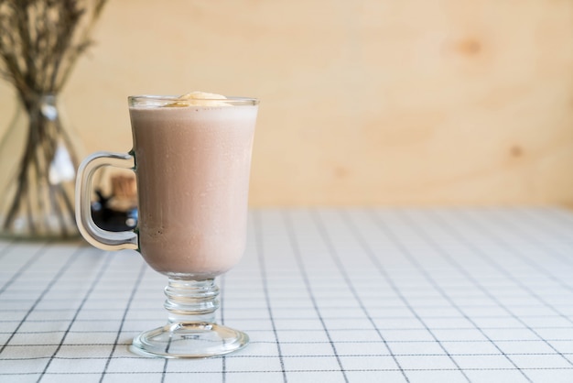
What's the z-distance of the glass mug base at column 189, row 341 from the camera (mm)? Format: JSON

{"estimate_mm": 762}

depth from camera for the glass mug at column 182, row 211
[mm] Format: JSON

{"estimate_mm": 748}

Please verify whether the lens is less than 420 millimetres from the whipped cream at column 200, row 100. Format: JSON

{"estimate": false}

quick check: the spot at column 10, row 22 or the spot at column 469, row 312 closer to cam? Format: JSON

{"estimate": "spot at column 469, row 312"}

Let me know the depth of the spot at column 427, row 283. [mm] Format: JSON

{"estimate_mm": 918}

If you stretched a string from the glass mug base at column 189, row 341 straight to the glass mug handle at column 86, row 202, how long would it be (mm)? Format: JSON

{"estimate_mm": 100}

